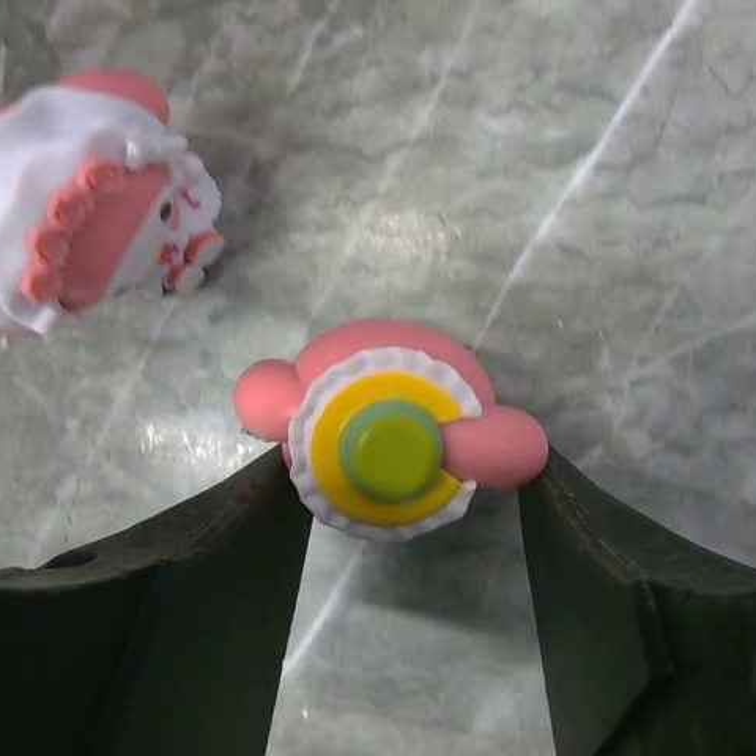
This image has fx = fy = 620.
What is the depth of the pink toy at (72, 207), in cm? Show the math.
Real size: about 3.9 cm
Edges: (37, 89), (100, 298)
Size in pixels = sqrt((100 - 37)^2 + (298 - 89)^2) = 218 px
Distance from the camera = focal length * real size / size in pixels = 620 * 3.9 / 218 = 11.1 cm
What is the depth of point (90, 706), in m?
0.060
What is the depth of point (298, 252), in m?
0.158
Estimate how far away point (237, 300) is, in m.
0.162
